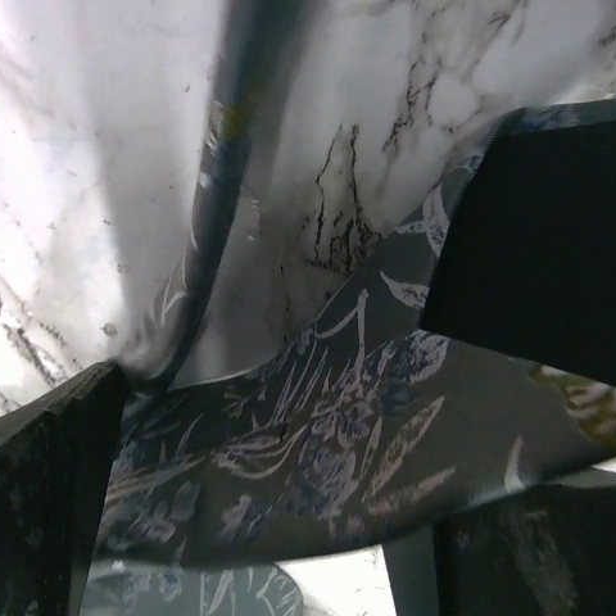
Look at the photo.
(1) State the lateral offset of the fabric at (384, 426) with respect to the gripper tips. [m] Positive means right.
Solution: 0.029
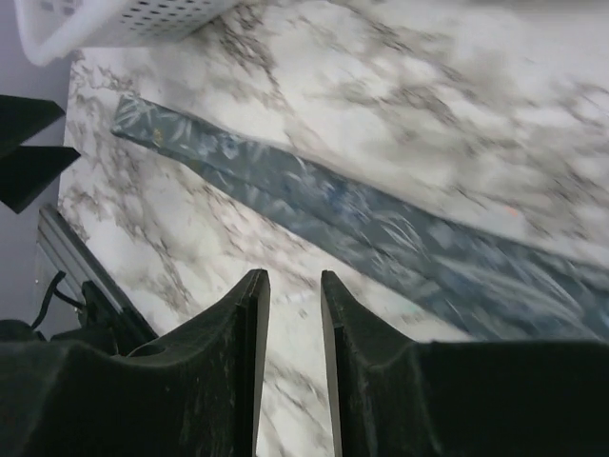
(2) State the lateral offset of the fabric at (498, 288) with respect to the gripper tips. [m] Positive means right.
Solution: 0.101
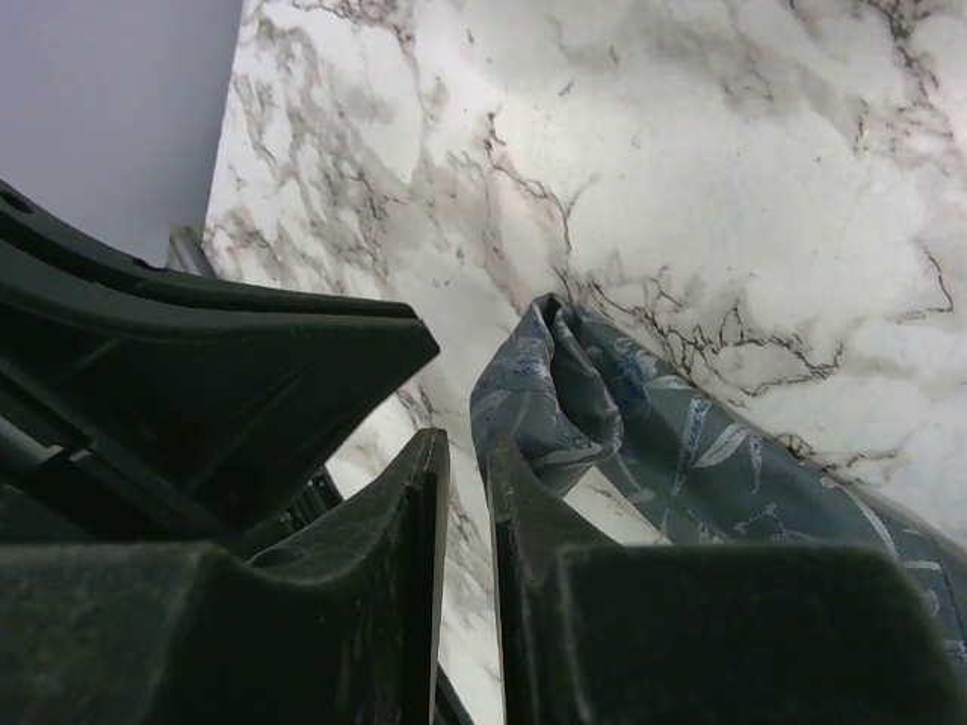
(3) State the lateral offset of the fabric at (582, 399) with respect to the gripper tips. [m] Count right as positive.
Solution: 0.033
